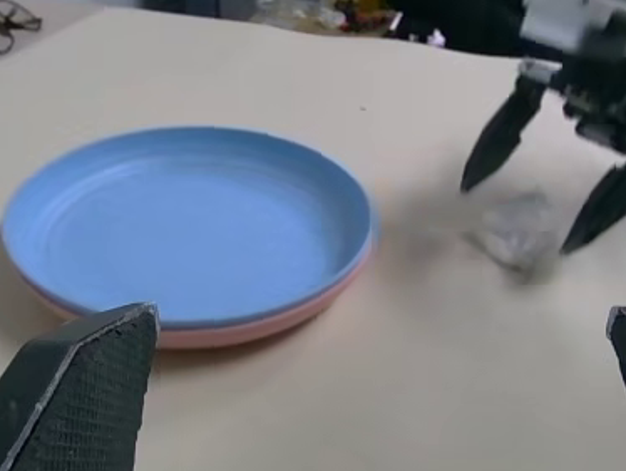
The camera sees the spot at (275, 349) at a depth of 30 centimeters.
The spot at (71, 304) lies at roughly 28 centimeters from the camera.
Of the spot at (623, 347) and the spot at (69, 210), the one sitting further away is the spot at (69, 210).
Looking through the camera, the spot at (233, 146) is about 43 centimeters away.
The distance between the lens and the spot at (287, 181) is 41 centimeters.
From the viewpoint of this photo, the spot at (35, 267) is 32 centimeters away.
